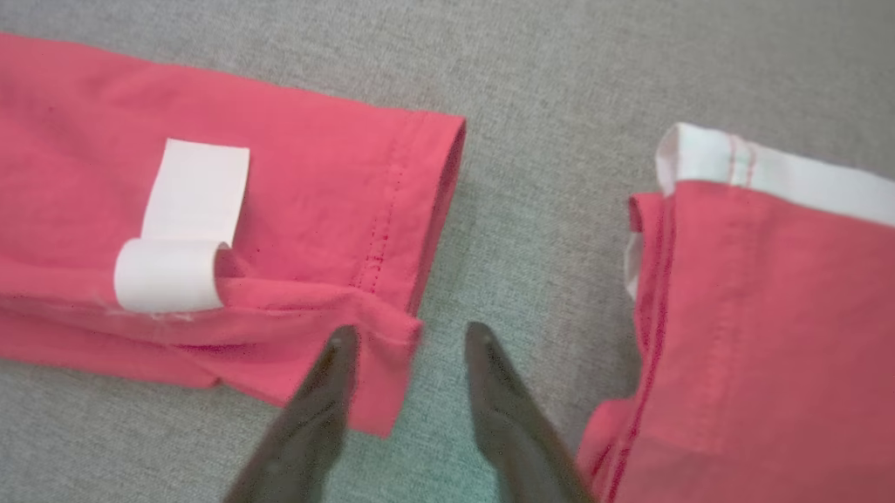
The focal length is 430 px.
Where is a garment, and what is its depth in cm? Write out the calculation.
Pixel: (10, 130)
Opposite edges: (99, 372), (158, 65)
Apparent size = √((158 − 99)² + (372 − 65)²) = 313 px
Real size ≈ 11.1 cm
Depth = focal length × real size ÷ apparent size = 430 × 11.1 ÷ 313 = 15.2 cm
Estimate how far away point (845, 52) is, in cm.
17.5
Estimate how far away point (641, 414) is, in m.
0.091
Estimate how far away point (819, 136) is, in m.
0.161
